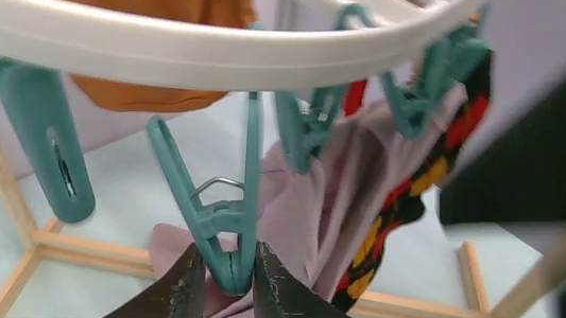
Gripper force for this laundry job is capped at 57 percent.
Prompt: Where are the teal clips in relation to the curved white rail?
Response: Hanging under the white rail

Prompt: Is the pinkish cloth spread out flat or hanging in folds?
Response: It is hanging down in loose folds.

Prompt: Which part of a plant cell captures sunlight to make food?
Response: The chloroplast

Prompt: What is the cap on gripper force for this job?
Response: The gripper force is capped at 57 percent.

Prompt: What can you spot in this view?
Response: Teal clips, a white rail, fabrics, wooden bars, gripper

